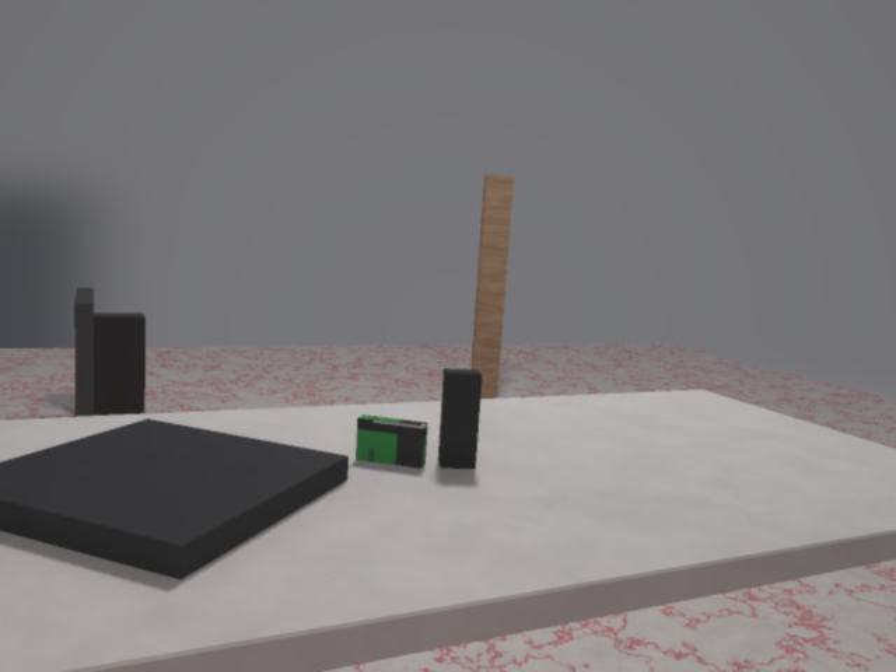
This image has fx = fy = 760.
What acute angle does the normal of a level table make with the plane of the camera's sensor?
approximately 8 deg
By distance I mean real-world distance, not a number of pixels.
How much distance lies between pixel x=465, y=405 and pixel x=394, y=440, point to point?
approximately 0.083 metres
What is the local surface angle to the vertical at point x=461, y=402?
approximately 0 deg
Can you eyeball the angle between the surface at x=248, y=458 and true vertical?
approximately 90 deg
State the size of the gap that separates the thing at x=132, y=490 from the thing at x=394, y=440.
approximately 0.061 metres
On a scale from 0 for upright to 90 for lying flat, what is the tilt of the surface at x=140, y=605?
approximately 90 deg
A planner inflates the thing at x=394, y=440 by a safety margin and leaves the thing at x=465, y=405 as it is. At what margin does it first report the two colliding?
approximately 0.014 metres
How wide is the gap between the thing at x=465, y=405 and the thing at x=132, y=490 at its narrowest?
approximately 0.104 metres
